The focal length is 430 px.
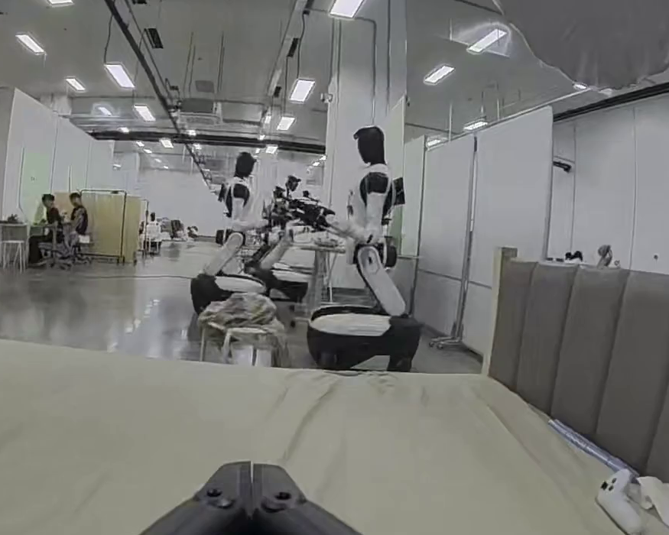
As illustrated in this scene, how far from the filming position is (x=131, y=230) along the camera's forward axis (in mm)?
7268

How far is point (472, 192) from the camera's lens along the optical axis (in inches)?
139.54

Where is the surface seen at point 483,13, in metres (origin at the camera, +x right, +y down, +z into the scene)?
(2.946, -4.643, 7.030)

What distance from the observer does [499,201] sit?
313.3cm

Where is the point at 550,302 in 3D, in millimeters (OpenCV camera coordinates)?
(527, 77, 987)

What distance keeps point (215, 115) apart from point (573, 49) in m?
8.256

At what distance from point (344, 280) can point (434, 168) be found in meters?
2.058

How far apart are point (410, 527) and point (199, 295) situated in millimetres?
3702

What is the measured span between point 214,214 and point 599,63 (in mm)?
7704

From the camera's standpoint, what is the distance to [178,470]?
21.71 inches

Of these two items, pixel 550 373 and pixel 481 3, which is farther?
pixel 481 3

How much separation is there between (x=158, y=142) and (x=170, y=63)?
6.420 ft

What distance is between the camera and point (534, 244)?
269.1 cm

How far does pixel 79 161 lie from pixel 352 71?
17.412 feet

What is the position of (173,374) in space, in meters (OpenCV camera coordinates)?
(-0.379, 0.257, 0.963)

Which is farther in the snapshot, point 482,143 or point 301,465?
point 482,143

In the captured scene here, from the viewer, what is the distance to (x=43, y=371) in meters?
0.819

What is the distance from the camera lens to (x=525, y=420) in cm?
87.5

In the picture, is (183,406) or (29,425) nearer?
(29,425)

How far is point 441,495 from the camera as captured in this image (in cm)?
57.6

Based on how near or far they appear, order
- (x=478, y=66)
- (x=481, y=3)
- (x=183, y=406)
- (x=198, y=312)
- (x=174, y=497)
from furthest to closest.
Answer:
1. (x=478, y=66)
2. (x=481, y=3)
3. (x=198, y=312)
4. (x=183, y=406)
5. (x=174, y=497)

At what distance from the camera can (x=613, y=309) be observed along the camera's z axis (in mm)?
780

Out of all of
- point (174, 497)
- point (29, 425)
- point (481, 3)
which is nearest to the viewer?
point (174, 497)
